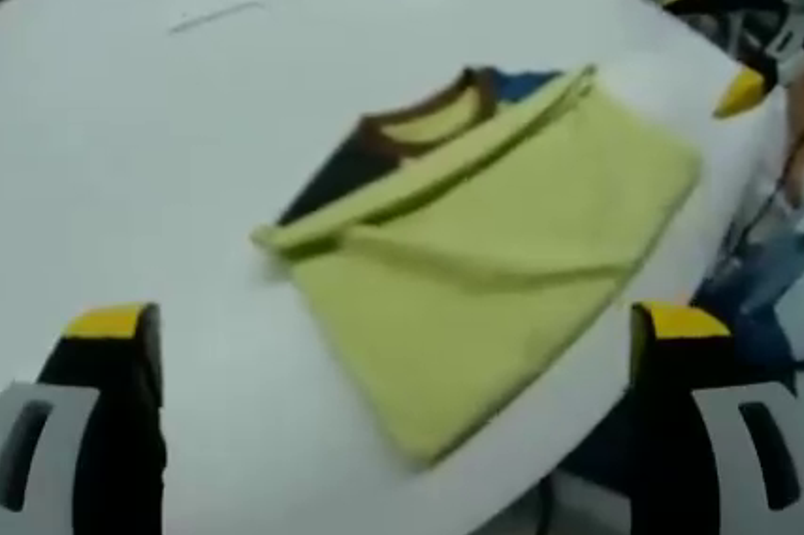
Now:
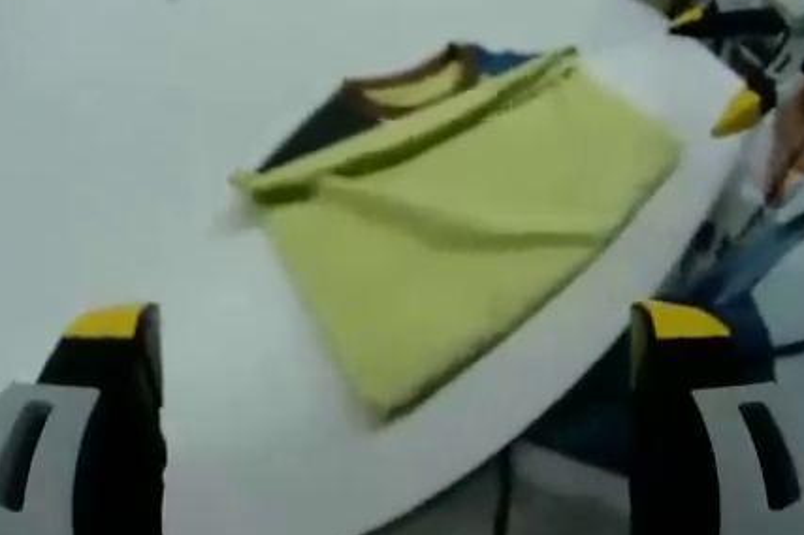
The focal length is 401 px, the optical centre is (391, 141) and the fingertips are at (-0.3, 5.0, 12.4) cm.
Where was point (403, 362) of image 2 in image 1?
[439, 408]
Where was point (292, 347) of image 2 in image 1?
[327, 399]
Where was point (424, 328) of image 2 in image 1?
[460, 373]
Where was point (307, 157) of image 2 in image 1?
[330, 207]
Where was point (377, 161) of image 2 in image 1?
[401, 207]
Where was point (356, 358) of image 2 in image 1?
[391, 407]
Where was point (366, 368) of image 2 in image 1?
[401, 415]
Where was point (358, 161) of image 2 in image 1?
[382, 210]
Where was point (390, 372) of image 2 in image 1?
[425, 418]
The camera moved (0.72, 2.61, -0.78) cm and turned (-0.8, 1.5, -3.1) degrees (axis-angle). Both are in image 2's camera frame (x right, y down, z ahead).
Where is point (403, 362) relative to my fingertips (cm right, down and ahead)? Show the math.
Match in image 1: (439, 408)
Lens distortion: too large to triangulate
Depth ≈ 19.0 cm
Right of the camera ≈ 0.7 cm
Down from the camera ≈ 11.8 cm
From the fingertips = (right, down, depth) - fingertips = (0.7, 11.8, 19.0) - (-0.3, 5.0, 12.4) = (1.0, 6.8, 6.6) cm
If I closed now, would that point be between the fingertips? no
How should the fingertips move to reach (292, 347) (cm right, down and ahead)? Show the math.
Match in image 1: (327, 399)
Lens distortion: too large to triangulate
Depth ≈ 19.4 cm
Right of the camera ≈ -5.4 cm
Down from the camera ≈ 11.3 cm
From the fingertips = (right, down, depth) - fingertips = (-5.4, 11.3, 19.4) - (-0.3, 5.0, 12.4) = (-5.1, 6.3, 7.0) cm
If I closed now, would that point be between the fingertips? no
